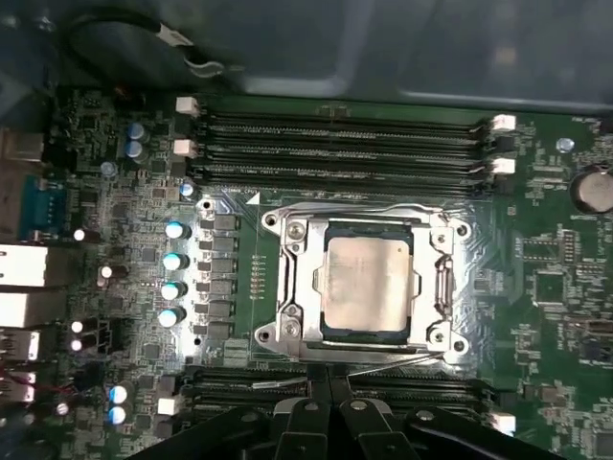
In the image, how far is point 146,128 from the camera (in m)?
0.19

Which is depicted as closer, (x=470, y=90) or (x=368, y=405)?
(x=368, y=405)

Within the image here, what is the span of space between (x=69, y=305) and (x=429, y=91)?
20.2 centimetres

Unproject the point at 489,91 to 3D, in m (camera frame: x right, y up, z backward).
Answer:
(0.088, 0.068, -0.178)

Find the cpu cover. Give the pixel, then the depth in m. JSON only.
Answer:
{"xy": [293, 282], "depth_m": 0.180}

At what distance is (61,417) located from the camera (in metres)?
0.18

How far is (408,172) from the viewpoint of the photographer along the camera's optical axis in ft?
0.61

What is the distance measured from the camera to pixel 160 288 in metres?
0.18

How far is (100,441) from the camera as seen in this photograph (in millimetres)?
178

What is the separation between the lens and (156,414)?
16.7cm

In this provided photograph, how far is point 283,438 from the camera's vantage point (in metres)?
0.09

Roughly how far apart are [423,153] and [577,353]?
0.404 ft

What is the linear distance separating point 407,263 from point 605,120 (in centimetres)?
12.7

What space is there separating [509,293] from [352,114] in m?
0.12

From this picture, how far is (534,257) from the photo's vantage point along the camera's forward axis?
0.614 feet

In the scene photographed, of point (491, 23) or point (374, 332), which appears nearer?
point (491, 23)

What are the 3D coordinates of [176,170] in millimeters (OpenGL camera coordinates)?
(-57, 29, -169)

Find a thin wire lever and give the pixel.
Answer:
[383, 366]
